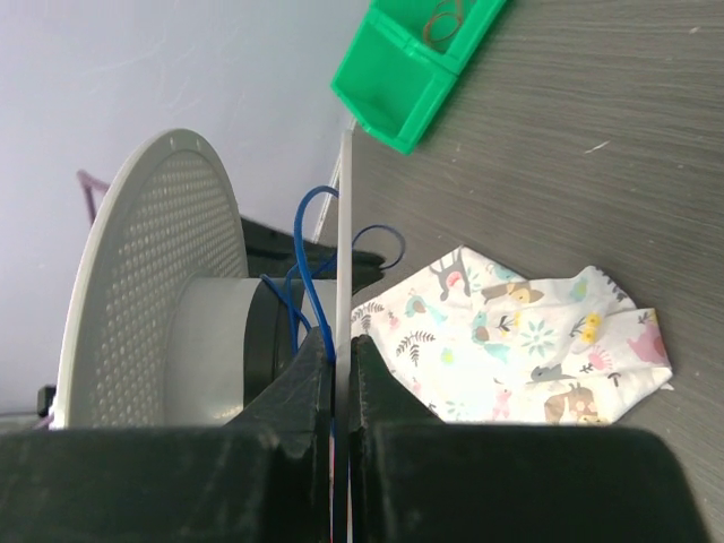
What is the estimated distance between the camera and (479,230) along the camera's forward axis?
0.609 meters

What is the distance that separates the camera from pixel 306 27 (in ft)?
2.638

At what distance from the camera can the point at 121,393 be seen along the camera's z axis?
0.431 feet

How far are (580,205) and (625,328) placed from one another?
0.460 ft

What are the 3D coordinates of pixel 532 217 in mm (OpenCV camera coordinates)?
(191, -60, 553)

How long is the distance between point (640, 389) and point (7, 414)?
929 mm

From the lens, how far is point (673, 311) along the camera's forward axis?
0.435m

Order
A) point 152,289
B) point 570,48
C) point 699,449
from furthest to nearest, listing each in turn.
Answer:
1. point 570,48
2. point 699,449
3. point 152,289

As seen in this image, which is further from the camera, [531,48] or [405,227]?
[405,227]

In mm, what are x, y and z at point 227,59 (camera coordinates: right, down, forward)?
(-208, -329, 757)

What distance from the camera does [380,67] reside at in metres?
0.752

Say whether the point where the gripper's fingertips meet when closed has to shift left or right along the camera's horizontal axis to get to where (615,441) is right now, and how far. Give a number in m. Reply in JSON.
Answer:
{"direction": "right", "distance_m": 0.023}

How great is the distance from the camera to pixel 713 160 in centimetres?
42.3

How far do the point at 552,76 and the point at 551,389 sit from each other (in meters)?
0.343

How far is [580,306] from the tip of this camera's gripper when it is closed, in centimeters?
39.4

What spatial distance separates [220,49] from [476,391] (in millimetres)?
621

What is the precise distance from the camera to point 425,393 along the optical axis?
641mm

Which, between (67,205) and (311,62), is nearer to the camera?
(67,205)

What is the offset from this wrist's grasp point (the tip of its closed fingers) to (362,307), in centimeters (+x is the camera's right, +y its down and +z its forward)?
(0.7, 3.5, 61.1)

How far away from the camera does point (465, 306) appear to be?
60.7cm

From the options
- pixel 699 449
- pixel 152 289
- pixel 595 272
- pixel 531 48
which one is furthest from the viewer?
pixel 531 48

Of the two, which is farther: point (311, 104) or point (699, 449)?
point (311, 104)

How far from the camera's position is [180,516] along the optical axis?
0.098 ft

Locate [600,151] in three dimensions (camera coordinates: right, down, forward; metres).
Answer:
(0.243, -0.123, 0.501)

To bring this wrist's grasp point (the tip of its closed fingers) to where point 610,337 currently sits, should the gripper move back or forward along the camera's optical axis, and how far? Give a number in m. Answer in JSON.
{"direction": "forward", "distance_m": 0.292}

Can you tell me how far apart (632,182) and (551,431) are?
51.3 cm

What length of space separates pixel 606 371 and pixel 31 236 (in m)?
0.772
